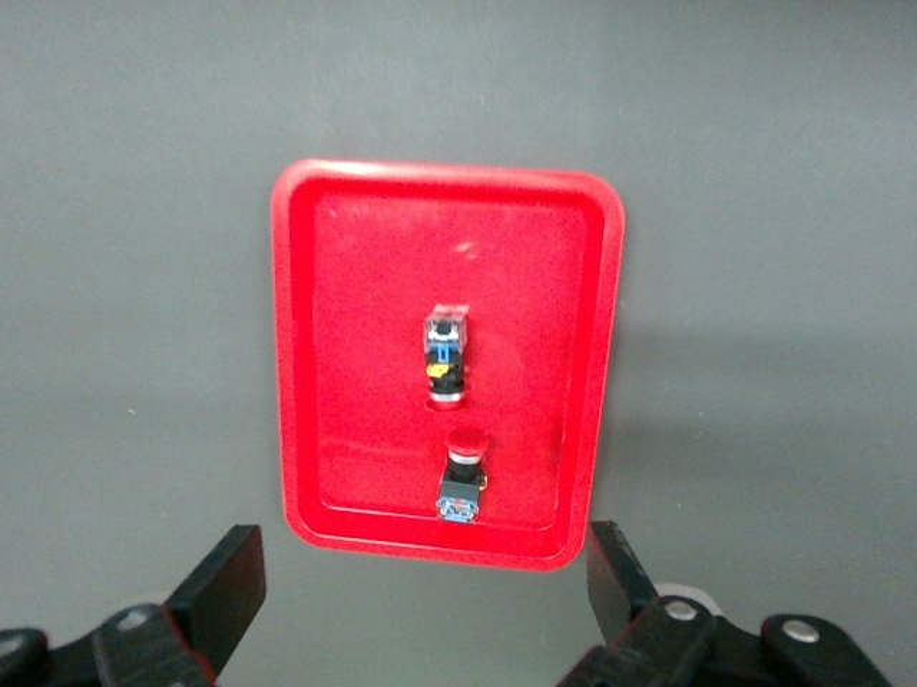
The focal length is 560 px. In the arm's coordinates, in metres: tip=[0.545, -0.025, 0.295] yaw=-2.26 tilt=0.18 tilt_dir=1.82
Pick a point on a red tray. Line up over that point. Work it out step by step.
Red tray: at (444, 537)
Going straight down, the gripper lands at: (490, 338)
Gap right in the image ≈ -0.042 m
Gap up in the image ≈ -0.181 m
Image right, in the arm's axes = (cos(yaw), sin(yaw)) = (cos(-2.26), sin(-2.26)) = (-0.636, -0.772)
Image up, in the arm's axes = (-sin(yaw), cos(yaw)) = (0.772, -0.636)
Move = gap right × image right + gap up × image up = -0.042 × (-0.636, -0.772) + (-0.181) × (0.772, -0.636) = (-0.113, 0.148) m
New position = tip + move = (0.545, -0.025) + (-0.113, 0.148) = (0.432, 0.123) m
Distance to move = √((-0.113)² + 0.148²) = 0.186 m
Already lined up (within 0.02 m)? 0.186 ≥ 0.02, so no
